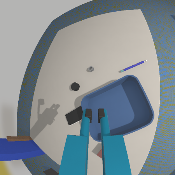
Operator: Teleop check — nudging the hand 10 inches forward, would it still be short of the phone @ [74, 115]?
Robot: no
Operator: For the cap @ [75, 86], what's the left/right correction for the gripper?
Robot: left by 10.1 centimetres
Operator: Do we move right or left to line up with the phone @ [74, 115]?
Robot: left
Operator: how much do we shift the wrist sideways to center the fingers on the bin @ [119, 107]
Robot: right by 10.4 centimetres
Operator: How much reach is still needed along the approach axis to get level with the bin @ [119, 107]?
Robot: 15.8 centimetres
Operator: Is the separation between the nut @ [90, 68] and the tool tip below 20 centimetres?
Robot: no
